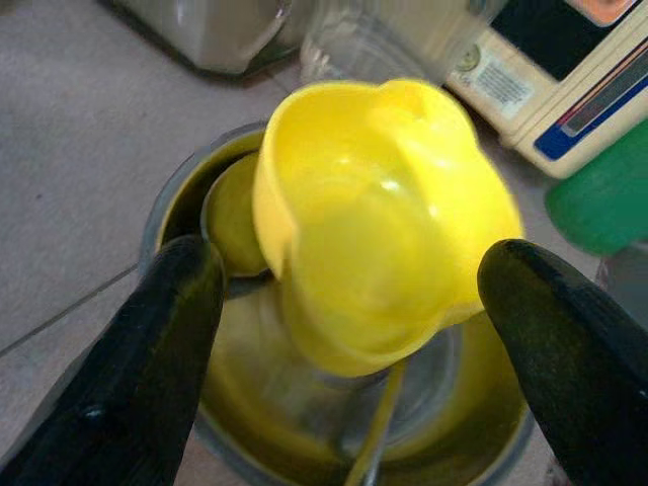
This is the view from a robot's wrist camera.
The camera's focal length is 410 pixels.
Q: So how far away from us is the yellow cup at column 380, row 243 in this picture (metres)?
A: 0.180 metres
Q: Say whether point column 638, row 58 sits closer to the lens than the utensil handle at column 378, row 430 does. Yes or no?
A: No
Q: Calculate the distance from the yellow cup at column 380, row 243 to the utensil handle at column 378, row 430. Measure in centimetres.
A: 7.6 centimetres
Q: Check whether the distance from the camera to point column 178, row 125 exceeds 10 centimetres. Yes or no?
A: Yes
